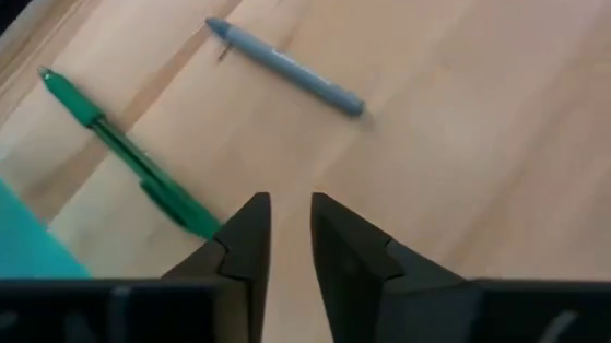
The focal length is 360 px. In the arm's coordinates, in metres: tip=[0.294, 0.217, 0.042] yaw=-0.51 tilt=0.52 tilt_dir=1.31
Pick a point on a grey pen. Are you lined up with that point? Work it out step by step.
Grey pen: pixel (257, 49)
Where the gripper would land: (302, 208)
Gap right in the picture ≈ -0.021 m
Gap up in the picture ≈ 0.078 m
Picture right, in the arm's axes = (cos(yaw), sin(yaw)) = (cos(-0.51), sin(-0.51)) = (0.873, -0.488)
Picture up, in the arm's axes = (-sin(yaw), cos(yaw)) = (0.488, 0.873)
Move = gap right · picture right + gap up · picture up = -0.021 · (0.873, -0.488) + 0.078 · (0.488, 0.873) = (0.020, 0.078) m
New position = tip + move = (0.294, 0.217) + (0.020, 0.078) = (0.314, 0.295) m
Length of the move = √(0.020² + 0.078²) = 0.081 m
Lined up (within 0.02 m)? 0.081 ≥ 0.02, so no
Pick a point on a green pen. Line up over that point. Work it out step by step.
Green pen: pixel (179, 205)
Where the gripper would land: (302, 208)
Gap right in the picture ≈ -0.059 m
Gap up in the picture ≈ 0.001 m
Picture right, in the arm's axes = (cos(yaw), sin(yaw)) = (cos(-0.51), sin(-0.51)) = (0.873, -0.488)
Picture up, in the arm's axes = (-sin(yaw), cos(yaw)) = (0.488, 0.873)
Move = gap right · picture right + gap up · picture up = -0.059 · (0.873, -0.488) + 0.001 · (0.488, 0.873) = (-0.051, 0.030) m
New position = tip + move = (0.294, 0.217) + (-0.051, 0.030) = (0.243, 0.247) m
Length of the move = √((-0.051)² + 0.030²) = 0.059 m
Lined up already (within 0.02 m)? 0.059 ≥ 0.02, so no
